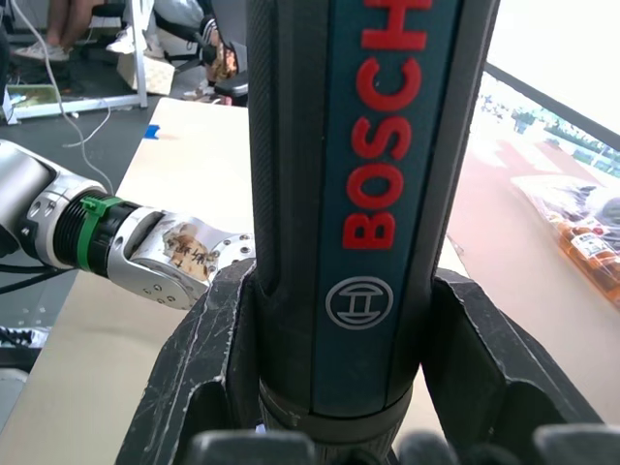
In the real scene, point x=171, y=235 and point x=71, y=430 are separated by 13.8 centimeters, point to point.
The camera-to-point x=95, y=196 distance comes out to 27.0 centimeters.
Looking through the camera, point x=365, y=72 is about 5.3 centimeters away.
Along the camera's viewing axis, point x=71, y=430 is 23.7 centimeters out.
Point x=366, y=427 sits 8.1 centimeters from the camera.
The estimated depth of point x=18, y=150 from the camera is 26.4 centimeters.
